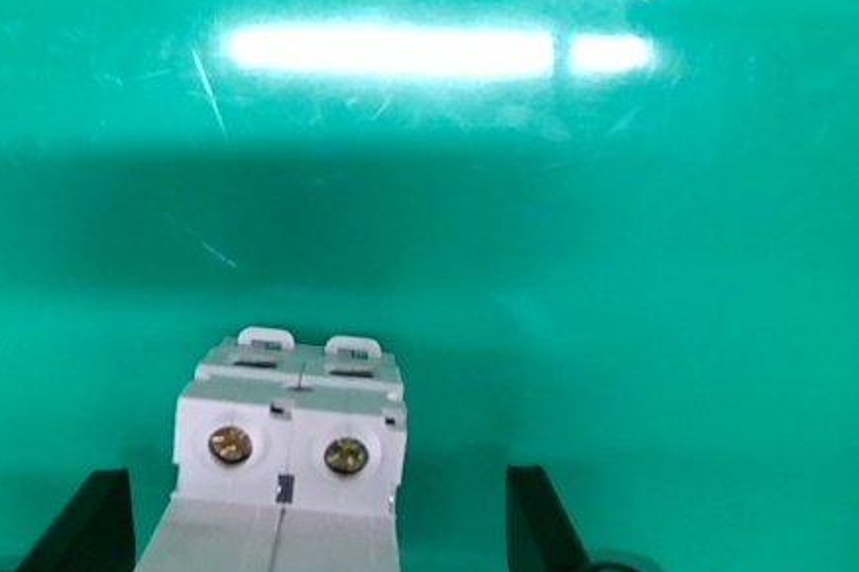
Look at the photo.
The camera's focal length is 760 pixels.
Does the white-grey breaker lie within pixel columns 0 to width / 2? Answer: yes
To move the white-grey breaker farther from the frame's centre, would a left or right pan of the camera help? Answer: right
